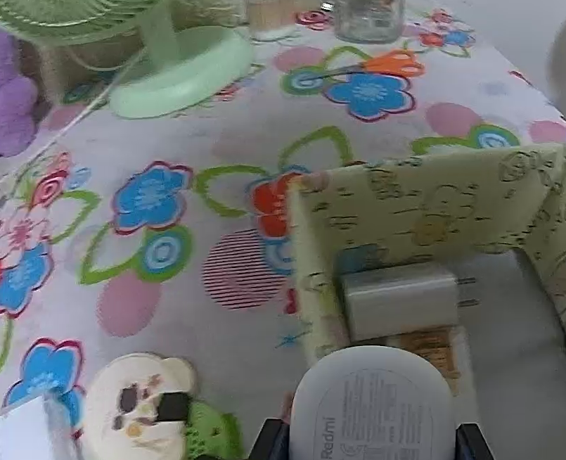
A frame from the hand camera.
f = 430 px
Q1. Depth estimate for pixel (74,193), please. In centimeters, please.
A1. 39.3 centimeters.

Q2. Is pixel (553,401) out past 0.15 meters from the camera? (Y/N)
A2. Y.

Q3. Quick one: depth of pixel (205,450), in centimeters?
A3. 21.9 centimeters.

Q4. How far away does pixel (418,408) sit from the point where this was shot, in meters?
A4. 0.098 meters.

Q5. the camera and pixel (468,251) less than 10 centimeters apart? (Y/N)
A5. N.

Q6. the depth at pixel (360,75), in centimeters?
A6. 42.8 centimeters.

